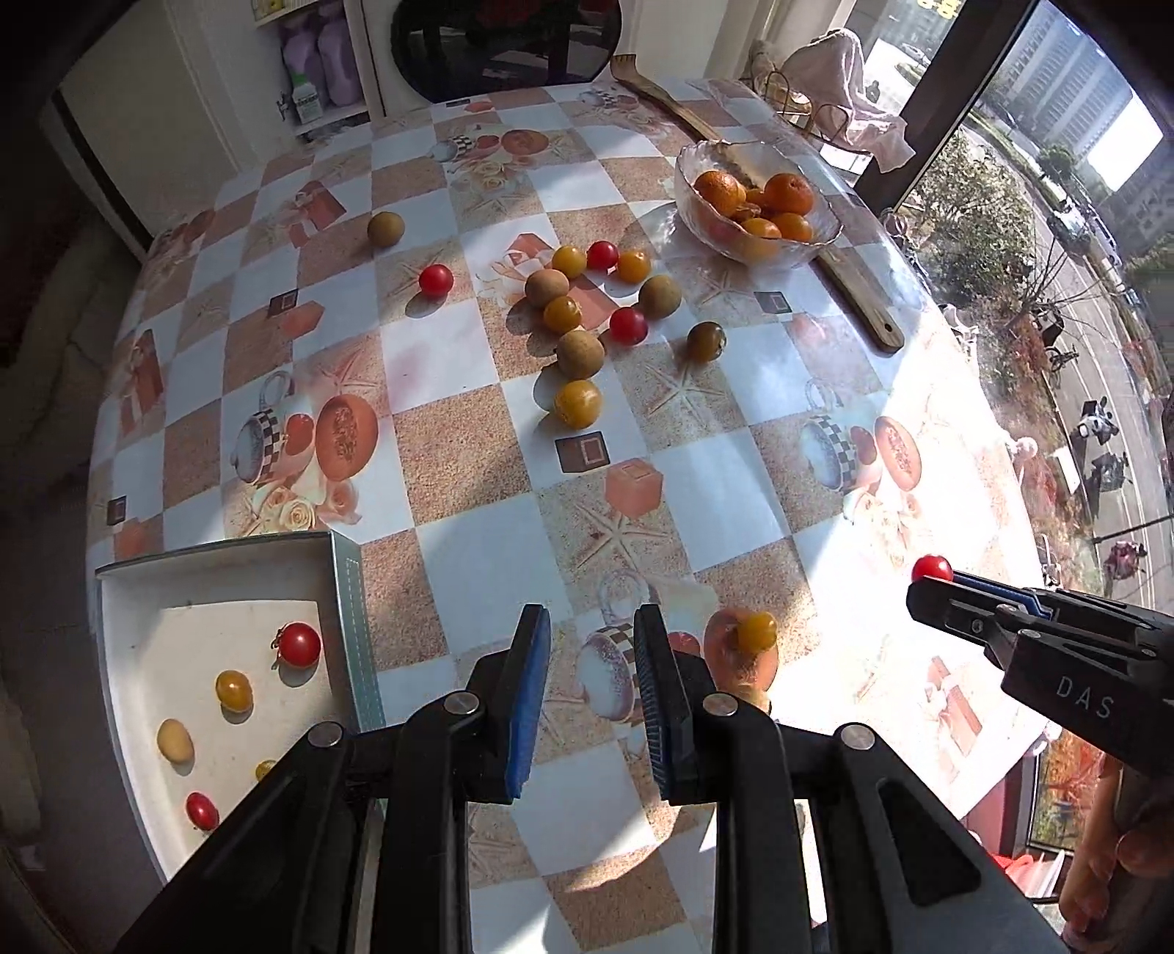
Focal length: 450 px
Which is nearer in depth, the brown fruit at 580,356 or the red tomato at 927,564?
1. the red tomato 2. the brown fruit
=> 1. the red tomato
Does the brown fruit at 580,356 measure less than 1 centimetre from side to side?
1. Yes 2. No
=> 2. No
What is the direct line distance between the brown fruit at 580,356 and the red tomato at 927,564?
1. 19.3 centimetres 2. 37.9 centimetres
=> 1. 19.3 centimetres
